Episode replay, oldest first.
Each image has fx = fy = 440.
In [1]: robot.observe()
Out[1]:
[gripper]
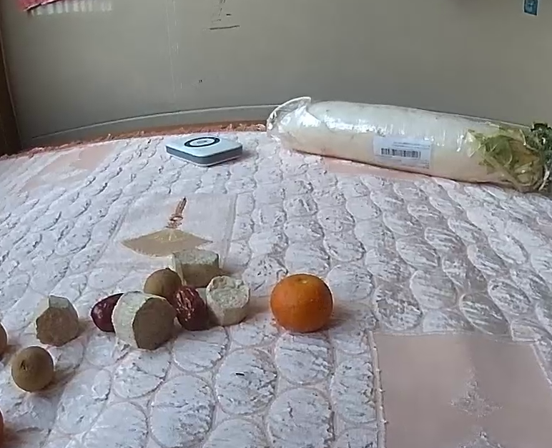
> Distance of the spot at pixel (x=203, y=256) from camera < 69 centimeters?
yes
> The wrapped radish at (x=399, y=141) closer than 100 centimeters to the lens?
yes
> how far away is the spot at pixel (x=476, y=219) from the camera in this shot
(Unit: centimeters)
36.5 centimeters
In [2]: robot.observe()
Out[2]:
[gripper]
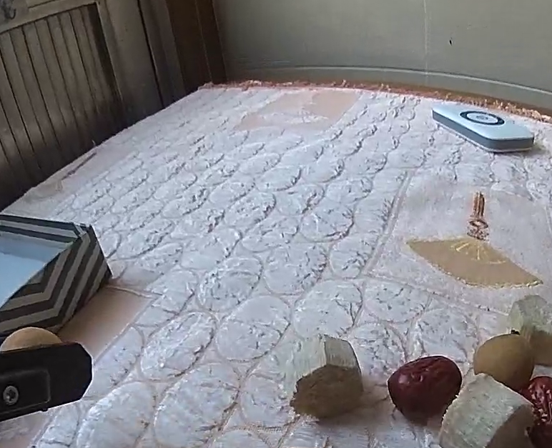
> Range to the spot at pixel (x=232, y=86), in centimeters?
62.3 centimeters
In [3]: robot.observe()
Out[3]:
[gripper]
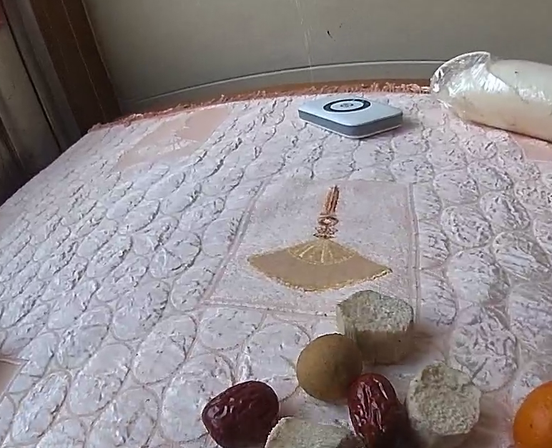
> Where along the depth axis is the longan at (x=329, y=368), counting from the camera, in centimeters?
14.3 centimeters
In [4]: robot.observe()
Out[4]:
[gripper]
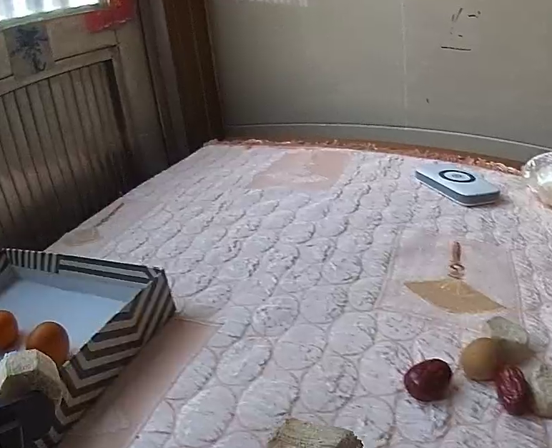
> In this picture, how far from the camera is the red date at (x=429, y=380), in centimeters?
21.0 centimeters
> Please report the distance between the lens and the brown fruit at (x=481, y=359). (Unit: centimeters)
21.4 centimeters
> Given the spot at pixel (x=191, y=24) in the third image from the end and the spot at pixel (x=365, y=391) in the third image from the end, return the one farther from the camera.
the spot at pixel (x=191, y=24) in the third image from the end
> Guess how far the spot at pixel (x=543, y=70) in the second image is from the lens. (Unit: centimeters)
57.6 centimeters
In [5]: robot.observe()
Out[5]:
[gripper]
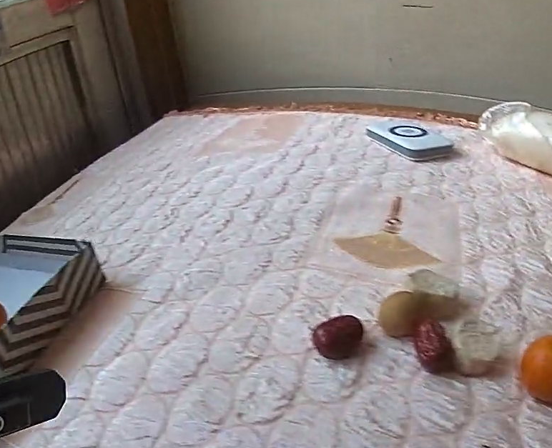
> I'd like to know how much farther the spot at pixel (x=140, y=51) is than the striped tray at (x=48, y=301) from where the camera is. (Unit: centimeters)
52.3 centimeters
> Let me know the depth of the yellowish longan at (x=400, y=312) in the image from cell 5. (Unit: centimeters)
21.8 centimeters
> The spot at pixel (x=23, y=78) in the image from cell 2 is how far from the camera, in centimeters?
51.4 centimeters
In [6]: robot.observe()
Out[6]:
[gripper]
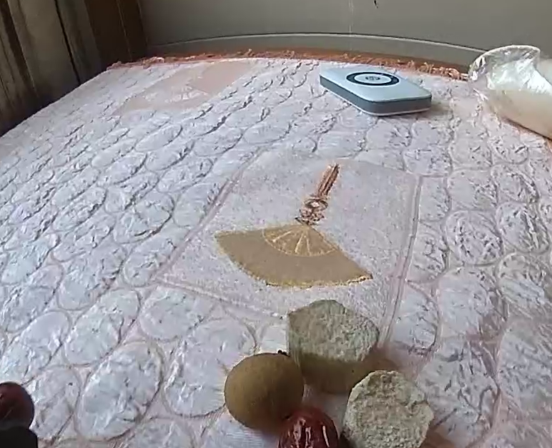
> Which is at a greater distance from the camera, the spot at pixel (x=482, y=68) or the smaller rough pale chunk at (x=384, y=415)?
the spot at pixel (x=482, y=68)
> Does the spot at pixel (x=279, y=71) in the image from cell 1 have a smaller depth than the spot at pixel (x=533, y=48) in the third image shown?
no
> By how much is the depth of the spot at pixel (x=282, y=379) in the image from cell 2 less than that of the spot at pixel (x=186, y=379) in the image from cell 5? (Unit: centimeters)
5.2 centimeters
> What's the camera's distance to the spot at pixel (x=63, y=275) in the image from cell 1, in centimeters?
31.0 centimeters
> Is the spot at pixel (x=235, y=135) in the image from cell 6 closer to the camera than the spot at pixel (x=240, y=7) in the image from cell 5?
yes
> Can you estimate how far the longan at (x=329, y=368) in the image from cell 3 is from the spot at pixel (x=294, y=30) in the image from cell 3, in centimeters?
64.5 centimeters
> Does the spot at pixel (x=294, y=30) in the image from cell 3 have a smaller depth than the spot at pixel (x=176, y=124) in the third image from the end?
yes
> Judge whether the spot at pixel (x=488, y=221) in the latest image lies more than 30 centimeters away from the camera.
no
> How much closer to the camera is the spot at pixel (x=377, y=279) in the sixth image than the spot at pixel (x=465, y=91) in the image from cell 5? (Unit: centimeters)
52.4 centimeters
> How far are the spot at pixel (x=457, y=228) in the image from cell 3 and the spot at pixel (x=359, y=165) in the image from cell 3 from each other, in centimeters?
10.6 centimeters
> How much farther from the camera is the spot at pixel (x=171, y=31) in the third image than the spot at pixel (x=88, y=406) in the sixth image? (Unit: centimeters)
57.7 centimeters
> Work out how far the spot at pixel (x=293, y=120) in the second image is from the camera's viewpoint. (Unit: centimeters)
44.5 centimeters
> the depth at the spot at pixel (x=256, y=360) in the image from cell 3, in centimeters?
17.8 centimeters
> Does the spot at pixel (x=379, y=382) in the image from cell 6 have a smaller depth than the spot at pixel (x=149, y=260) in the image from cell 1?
yes
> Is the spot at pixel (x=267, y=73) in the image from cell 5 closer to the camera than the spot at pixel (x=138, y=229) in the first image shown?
no
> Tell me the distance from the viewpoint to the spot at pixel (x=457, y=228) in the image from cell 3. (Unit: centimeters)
23.2 centimeters
